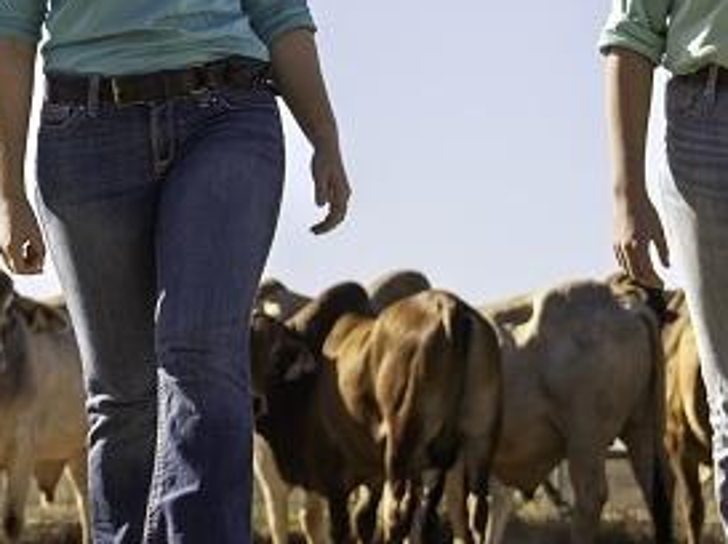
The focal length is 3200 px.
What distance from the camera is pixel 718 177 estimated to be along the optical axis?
7.67 metres

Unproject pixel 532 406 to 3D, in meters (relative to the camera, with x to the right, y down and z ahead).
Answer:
(1.09, 0.88, 20.85)

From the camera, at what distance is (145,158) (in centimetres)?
742

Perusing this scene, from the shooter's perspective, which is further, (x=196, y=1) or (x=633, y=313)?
(x=633, y=313)

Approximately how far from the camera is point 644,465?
835 inches

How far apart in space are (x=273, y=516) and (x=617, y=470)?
12355 mm

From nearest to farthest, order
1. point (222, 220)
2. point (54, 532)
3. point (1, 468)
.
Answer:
point (222, 220)
point (1, 468)
point (54, 532)

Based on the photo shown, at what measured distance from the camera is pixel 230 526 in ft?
23.5

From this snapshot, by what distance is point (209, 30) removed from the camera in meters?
7.41

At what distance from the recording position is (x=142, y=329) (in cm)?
753

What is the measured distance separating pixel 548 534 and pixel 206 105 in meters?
18.3

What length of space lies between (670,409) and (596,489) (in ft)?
4.73

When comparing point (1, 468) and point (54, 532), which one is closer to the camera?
point (1, 468)

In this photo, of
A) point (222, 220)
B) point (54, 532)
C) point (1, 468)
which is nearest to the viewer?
point (222, 220)

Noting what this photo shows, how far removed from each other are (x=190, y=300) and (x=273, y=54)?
0.74 metres

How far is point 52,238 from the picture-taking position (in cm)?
756

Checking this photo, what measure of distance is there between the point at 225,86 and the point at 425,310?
1132 centimetres

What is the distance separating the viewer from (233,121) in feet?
24.3

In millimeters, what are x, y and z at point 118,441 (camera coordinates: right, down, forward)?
(-575, 397, 7543)

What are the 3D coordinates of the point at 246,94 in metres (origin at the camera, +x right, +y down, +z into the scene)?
(-0.27, -0.41, 7.46)

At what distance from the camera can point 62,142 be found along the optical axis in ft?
24.5

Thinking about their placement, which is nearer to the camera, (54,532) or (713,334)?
(713,334)

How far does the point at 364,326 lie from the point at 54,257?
12.1 metres
